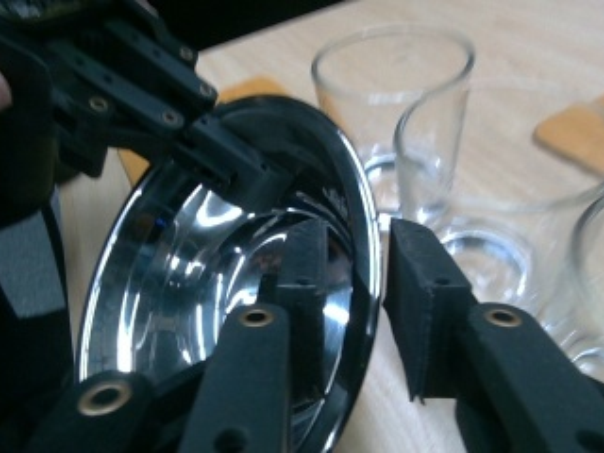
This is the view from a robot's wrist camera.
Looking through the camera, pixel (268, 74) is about 0.39 m away.
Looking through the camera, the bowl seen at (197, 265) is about 0.18 m away.
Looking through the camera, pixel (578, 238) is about 0.11 m away.
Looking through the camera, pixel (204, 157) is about 0.15 m away.
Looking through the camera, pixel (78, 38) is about 0.15 m away.
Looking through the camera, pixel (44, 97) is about 0.12 m away.
